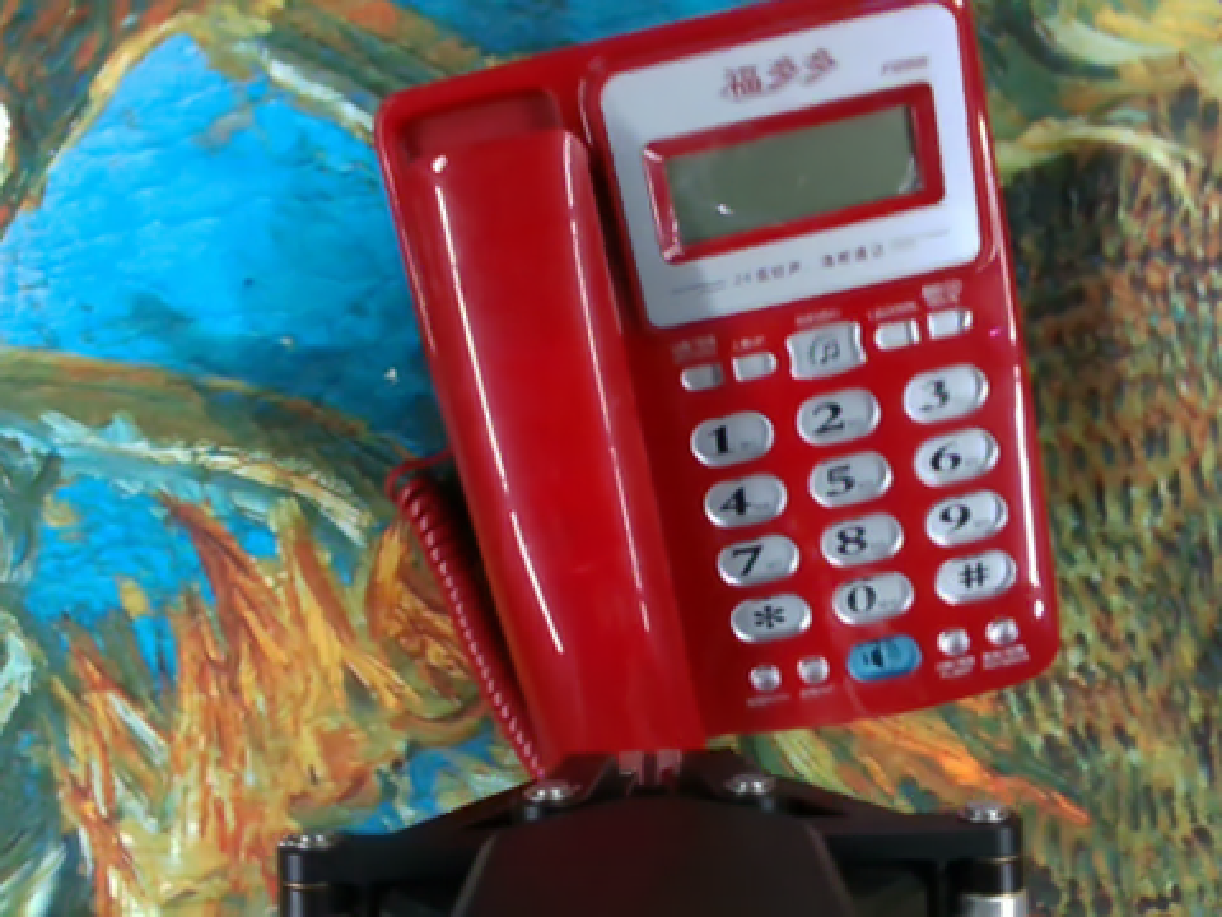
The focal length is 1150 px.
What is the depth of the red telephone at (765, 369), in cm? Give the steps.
True size ≈ 16.1 cm
Endpoints: (443, 418), (1020, 332)
Size in the image = √((1020 - 443)² + (418 - 332)²) = 583 px
Distance from the camera = focal length · true size / size in the image = 1150 · 16.1 / 583 = 31.8 cm
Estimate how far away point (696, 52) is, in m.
0.30
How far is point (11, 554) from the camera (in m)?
0.38
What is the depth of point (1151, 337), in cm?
35.2
